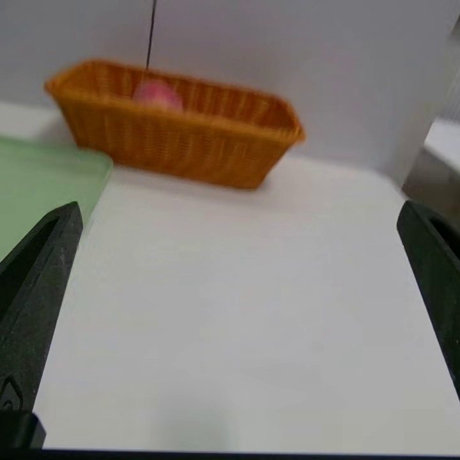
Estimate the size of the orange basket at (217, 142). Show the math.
True size ≈ 25.2 cm
Opposite edges: (55, 100), (288, 148)
Size in the image = √((288 − 55)² + (148 − 100)²) = 238 px
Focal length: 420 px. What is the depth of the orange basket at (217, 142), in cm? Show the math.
Distance = focal length × true size / size in the image = 420 × 25.2 / 238 = 44.5 cm
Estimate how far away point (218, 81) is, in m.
0.599
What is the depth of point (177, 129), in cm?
44.1
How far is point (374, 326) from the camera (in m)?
0.359
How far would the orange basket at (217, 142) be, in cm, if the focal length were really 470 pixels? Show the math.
Distance = focal length × true size / size in the image = 470 × 25.2 / 238 = 49.8 cm
